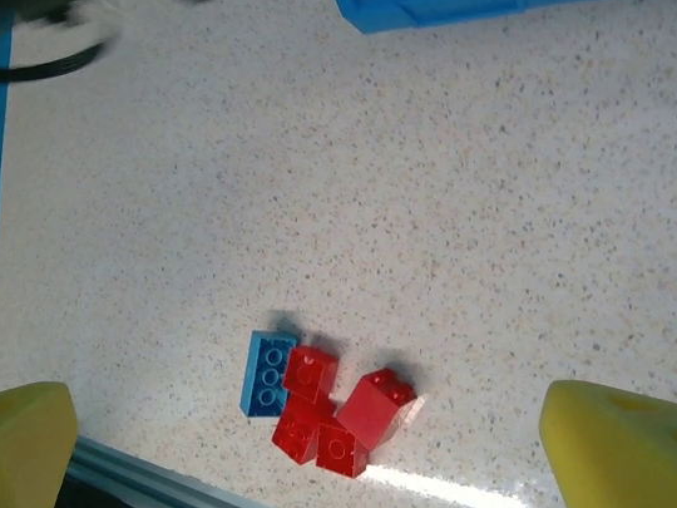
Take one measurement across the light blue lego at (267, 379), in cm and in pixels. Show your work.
True span ≈ 6.8 cm
Opposite edges: (260, 416), (276, 333)
Span in the image = √((276 - 260)² + (416 - 333)²) = 85 px
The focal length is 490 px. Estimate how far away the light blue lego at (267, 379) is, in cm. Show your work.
Depth = focal length · true span / span in the image = 490 · 6.8 / 85 = 39.2 cm
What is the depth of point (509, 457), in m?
0.30
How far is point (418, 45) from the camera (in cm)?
36.1
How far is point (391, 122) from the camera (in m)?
0.37
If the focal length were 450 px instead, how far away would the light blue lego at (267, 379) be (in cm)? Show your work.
Depth = focal length · true span / span in the image = 450 · 6.8 / 85 = 36.0 cm
